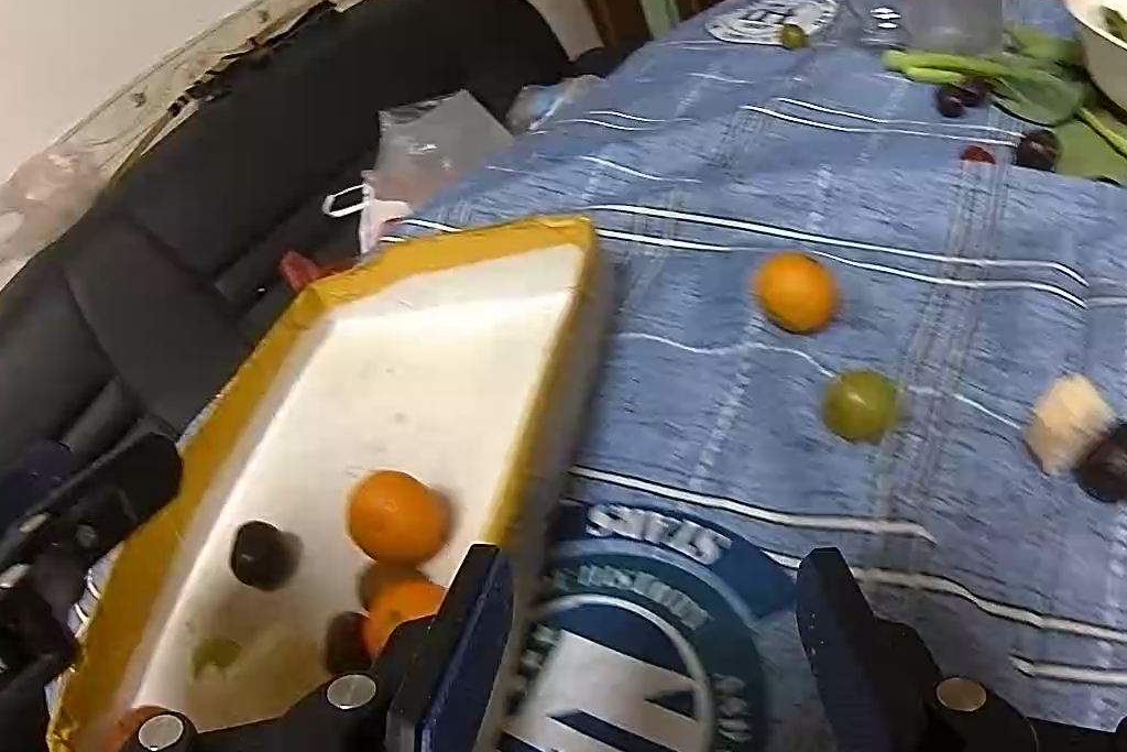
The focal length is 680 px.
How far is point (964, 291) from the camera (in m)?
0.258
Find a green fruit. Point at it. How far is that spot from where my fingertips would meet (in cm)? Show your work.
Where the fingertips would meet: at (655, 570), depth ≈ 12.9 cm
Green fruit: at (860, 404), depth ≈ 21.4 cm
Ahead = object depth - fingertip depth = 21.4 - 12.9 = 8.5 cm
Right of the fingertips ≈ 6.8 cm
Down from the fingertips ≈ -3.0 cm
Total distance = sqrt(ahead^2 + right^2 + down^2) = sqrt(8.5^2 + 6.8^2 + (-3.0)^2) = 11.3 cm
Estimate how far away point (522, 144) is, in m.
0.472
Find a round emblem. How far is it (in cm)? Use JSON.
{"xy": [617, 727], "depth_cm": 17.6}
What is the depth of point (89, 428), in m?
0.722
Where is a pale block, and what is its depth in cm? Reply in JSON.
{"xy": [1065, 424], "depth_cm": 17.8}
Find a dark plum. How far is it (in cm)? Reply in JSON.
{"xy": [1115, 462], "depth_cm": 17.0}
